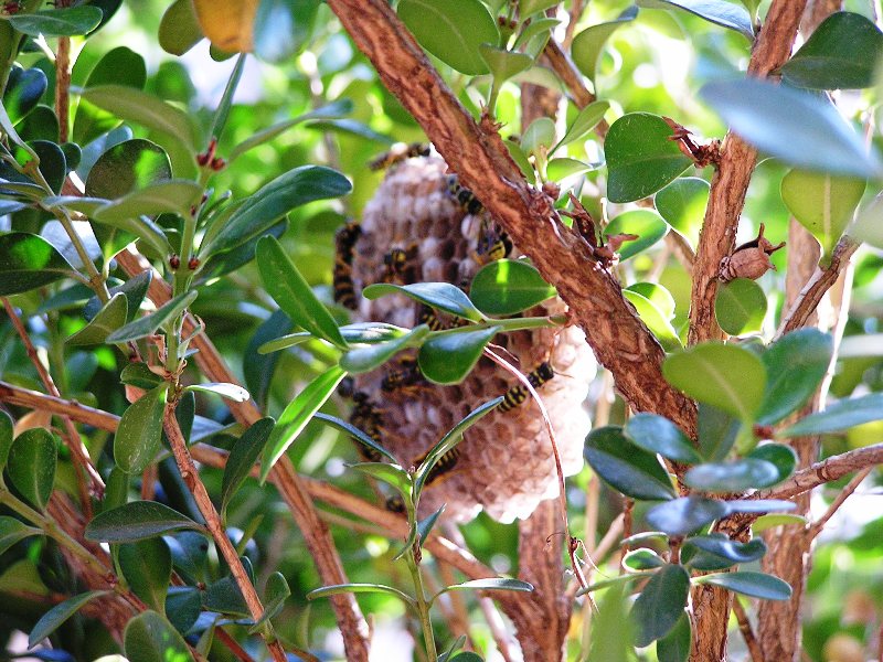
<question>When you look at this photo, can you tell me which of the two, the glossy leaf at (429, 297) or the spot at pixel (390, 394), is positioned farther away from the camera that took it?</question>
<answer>the spot at pixel (390, 394)</answer>
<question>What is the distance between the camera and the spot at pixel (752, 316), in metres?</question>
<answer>0.231 m</answer>
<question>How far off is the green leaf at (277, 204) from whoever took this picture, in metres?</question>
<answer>0.217 m</answer>
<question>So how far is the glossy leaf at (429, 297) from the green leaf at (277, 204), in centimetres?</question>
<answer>2.7 cm</answer>
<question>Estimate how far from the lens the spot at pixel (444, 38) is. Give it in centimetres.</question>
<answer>24.1 cm</answer>
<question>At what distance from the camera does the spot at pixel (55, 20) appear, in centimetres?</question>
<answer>23.5 cm</answer>
